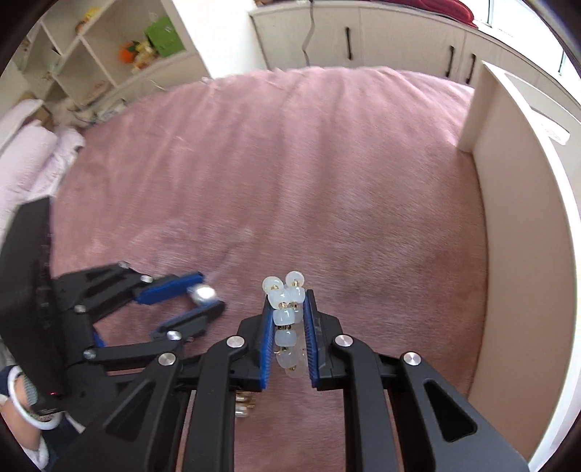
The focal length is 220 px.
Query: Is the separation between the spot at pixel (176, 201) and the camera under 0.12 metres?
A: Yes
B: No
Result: B: No
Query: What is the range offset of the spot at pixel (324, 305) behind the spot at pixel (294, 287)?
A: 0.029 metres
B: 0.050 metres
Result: A: 0.029 metres
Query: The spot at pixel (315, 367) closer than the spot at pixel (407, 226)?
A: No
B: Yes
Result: B: Yes
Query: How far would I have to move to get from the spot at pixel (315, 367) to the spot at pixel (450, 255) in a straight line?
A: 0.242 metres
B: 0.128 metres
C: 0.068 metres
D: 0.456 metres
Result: B: 0.128 metres
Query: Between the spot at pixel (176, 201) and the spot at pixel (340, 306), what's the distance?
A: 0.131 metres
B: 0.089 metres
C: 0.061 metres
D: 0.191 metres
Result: D: 0.191 metres
